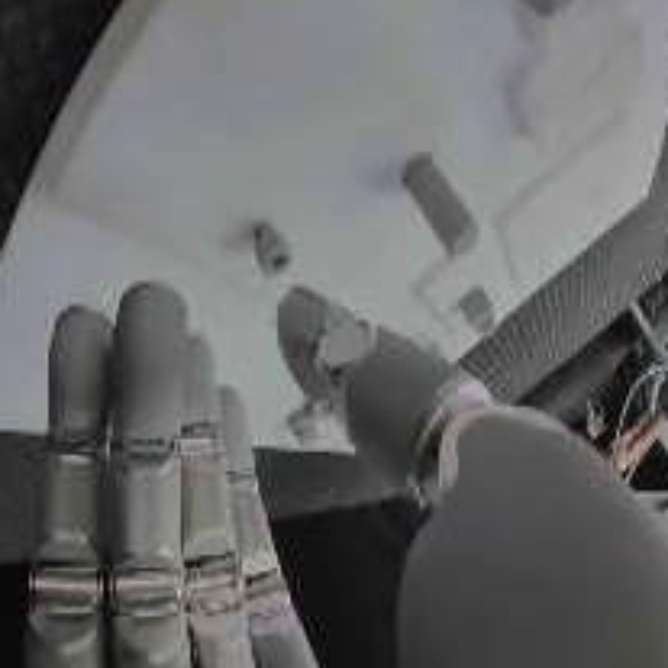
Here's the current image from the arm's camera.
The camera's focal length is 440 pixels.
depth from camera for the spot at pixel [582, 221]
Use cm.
Roughly 33.9 centimeters.

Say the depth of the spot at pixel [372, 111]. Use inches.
Roughly 6.9 inches.

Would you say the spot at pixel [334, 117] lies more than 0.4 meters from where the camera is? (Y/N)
N.

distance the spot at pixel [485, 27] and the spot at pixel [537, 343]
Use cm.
Roughly 45.3 centimeters.

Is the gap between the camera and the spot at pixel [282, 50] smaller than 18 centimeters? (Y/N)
Y.

